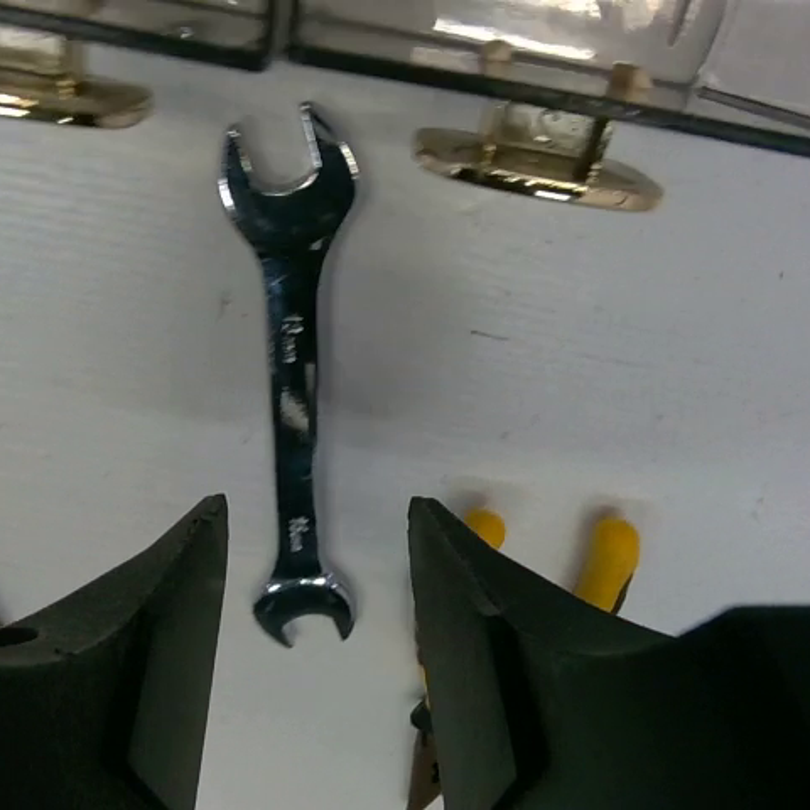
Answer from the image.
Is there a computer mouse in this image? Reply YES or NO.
NO
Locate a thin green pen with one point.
I can't find the thin green pen in this picture.
